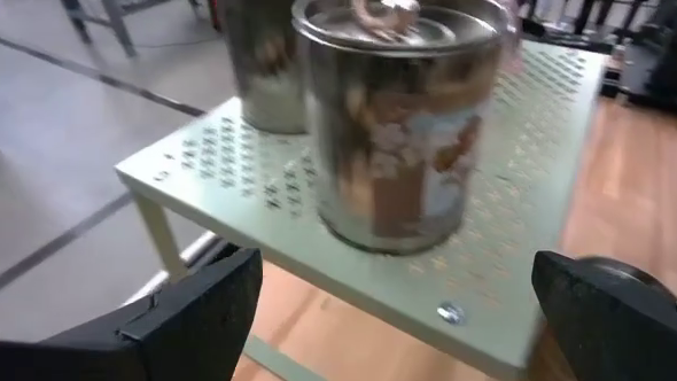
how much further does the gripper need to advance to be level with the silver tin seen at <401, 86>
about 4.1 centimeters
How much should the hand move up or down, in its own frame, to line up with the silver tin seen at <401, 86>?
5.2 centimeters up
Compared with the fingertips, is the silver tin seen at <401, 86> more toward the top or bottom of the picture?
top
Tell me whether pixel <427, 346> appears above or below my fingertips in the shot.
below
